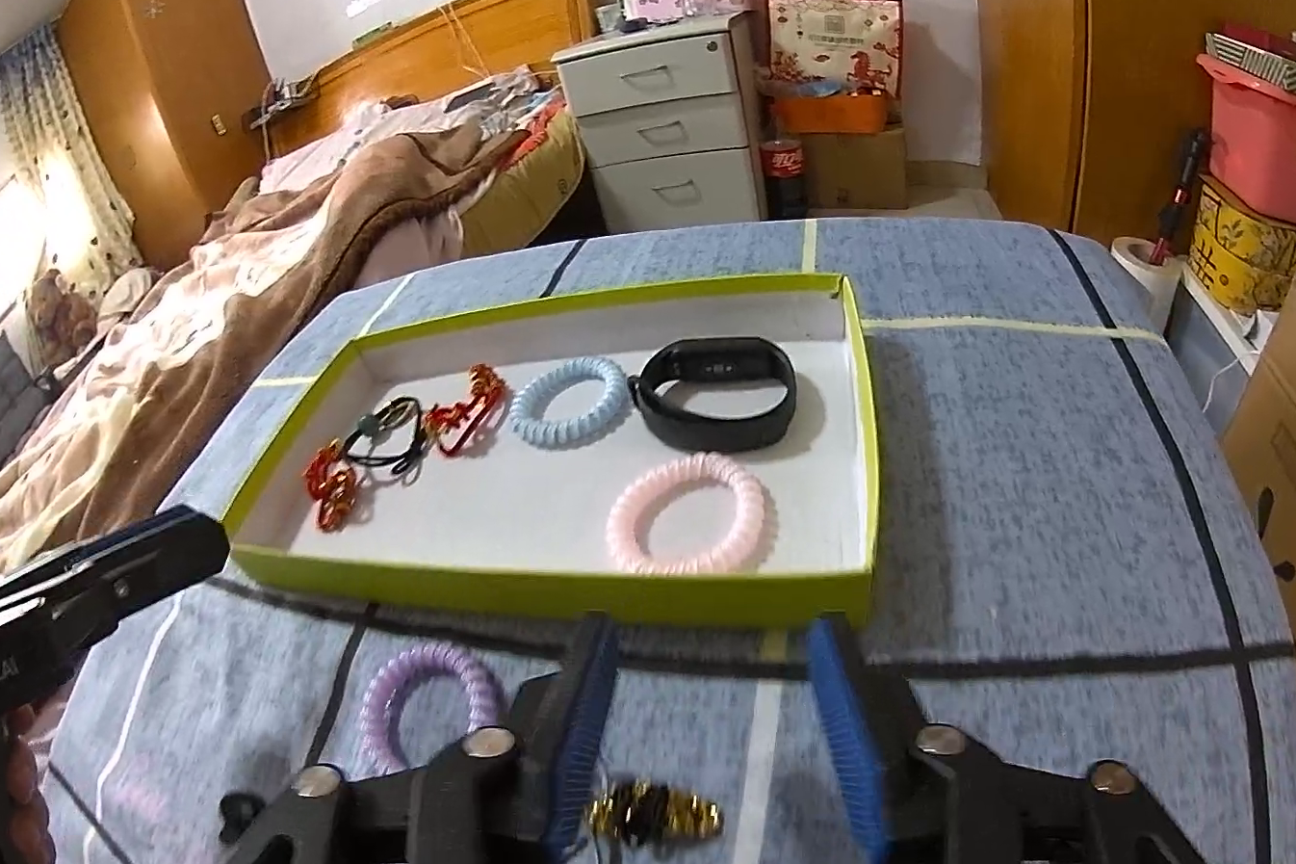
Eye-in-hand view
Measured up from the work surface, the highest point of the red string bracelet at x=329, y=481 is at 0.025 m.
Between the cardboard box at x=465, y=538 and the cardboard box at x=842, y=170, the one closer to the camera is the cardboard box at x=465, y=538.
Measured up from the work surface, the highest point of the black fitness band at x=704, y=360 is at 0.016 m.
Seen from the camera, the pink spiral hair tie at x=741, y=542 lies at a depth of 0.188 m.
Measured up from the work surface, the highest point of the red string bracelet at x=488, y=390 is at 0.016 m.
